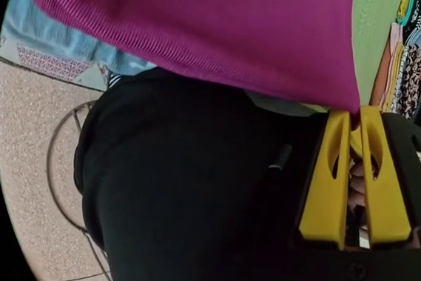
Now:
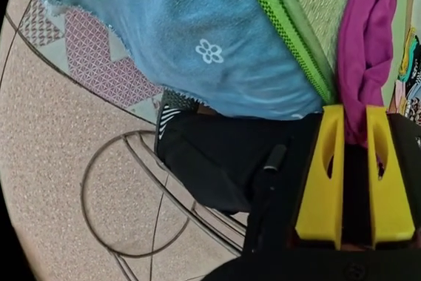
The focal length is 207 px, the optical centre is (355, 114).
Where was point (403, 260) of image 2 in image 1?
on the gripper
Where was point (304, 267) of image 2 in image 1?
on the gripper
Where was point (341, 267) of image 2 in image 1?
on the gripper
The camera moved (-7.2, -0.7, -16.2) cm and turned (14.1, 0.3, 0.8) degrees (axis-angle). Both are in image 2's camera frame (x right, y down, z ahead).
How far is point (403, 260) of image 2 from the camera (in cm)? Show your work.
Same point in image 1: it moves with the camera, so can't triangulate
Depth ≈ 4.9 cm
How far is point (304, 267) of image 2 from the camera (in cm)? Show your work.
Same point in image 1: it moves with the camera, so can't triangulate
Depth ≈ 4.7 cm
